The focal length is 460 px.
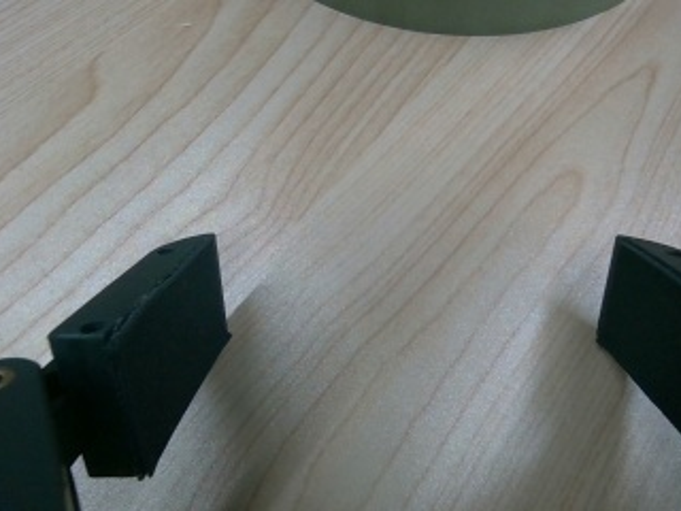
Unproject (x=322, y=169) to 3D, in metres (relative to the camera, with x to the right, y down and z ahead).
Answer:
(-0.004, -0.022, 0.120)

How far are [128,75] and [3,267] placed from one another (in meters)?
0.063

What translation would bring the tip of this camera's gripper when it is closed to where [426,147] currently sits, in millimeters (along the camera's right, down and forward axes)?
(4, -36, 8)

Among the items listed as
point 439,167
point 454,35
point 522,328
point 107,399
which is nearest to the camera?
point 107,399

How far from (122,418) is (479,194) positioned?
89 mm

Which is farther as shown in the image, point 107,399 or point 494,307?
point 494,307

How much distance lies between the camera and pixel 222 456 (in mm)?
92

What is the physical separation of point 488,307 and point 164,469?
73 millimetres

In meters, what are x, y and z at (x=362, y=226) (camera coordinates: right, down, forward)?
(0.006, -0.007, 0.112)

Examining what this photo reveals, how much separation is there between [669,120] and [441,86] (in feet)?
0.208

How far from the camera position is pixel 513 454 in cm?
8.7

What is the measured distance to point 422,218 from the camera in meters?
0.112

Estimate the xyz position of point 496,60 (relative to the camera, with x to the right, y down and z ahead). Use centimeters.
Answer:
(4.6, -5.8, 13.3)

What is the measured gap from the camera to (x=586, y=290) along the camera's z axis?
10.0 cm

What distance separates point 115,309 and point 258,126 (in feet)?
0.244

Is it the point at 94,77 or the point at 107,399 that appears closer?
the point at 107,399

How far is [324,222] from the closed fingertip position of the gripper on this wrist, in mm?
27

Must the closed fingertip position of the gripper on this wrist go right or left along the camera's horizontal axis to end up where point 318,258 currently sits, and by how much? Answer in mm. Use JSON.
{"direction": "left", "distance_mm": 24}

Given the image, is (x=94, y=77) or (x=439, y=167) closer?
(x=439, y=167)

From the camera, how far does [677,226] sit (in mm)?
105

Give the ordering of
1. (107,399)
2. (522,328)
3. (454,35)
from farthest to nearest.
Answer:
(454,35), (522,328), (107,399)

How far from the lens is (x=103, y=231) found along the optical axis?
0.382 ft

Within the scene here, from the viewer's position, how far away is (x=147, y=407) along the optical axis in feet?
0.222

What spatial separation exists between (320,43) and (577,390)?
11.7 cm

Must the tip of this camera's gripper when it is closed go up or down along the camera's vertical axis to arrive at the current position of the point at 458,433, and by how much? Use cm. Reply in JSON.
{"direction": "down", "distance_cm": 2.8}

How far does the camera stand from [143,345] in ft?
0.221

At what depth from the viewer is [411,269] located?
0.347ft
